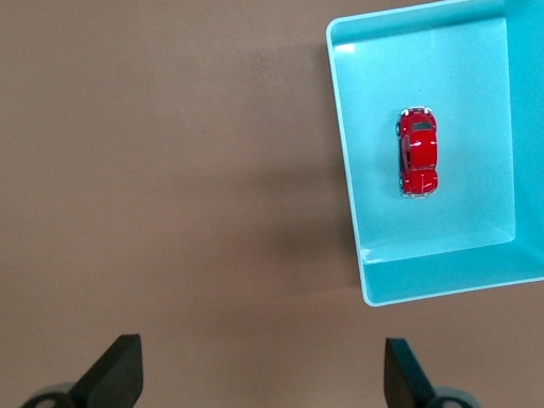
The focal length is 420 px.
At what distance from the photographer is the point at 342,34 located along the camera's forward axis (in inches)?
18.13

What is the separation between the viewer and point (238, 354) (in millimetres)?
614

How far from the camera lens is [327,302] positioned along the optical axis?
0.59 m

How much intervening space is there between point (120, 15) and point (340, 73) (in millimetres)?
277

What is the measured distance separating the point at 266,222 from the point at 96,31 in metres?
0.32

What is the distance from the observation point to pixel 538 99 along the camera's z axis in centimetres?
45.0

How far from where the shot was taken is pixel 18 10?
0.51 m

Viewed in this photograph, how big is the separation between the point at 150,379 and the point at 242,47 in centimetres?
49.6

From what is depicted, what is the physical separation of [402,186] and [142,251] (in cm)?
36.2

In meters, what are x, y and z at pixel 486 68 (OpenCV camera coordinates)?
(0.269, -0.169, 0.498)

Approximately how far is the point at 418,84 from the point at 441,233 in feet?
0.66

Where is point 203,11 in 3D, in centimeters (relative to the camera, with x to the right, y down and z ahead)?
(-8.2, -23.3, 49.9)

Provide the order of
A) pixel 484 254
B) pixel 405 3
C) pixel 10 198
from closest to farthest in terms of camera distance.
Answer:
pixel 405 3, pixel 484 254, pixel 10 198

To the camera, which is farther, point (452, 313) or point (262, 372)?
point (262, 372)

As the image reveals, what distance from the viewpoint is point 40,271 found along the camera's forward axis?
596 mm

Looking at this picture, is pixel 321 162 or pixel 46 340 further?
pixel 46 340

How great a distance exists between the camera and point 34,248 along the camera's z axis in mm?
587

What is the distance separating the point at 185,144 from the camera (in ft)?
1.77

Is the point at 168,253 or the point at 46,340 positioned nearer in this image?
the point at 168,253

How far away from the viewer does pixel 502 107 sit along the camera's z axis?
1.668ft

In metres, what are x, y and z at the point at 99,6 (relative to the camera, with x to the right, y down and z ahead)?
(-0.207, -0.239, 0.504)

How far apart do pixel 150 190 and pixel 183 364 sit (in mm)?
266

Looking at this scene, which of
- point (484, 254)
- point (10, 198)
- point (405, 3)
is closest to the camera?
point (405, 3)
